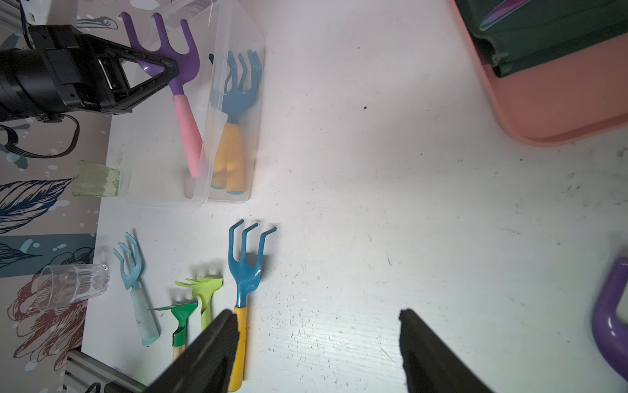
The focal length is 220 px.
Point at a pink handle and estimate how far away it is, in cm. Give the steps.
Pixel: (190, 135)
Edges: (180, 94), (198, 167)
Span in pixels = sqrt((198 - 180)^2 + (167 - 94)^2) = 75 px
Actual span: about 9.1 cm
Distance = focal length * actual span / span in pixels = 220 * 9.1 / 75 = 26.7 cm
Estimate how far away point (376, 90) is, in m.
0.278
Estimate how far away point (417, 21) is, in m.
0.267
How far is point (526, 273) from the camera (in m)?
0.195
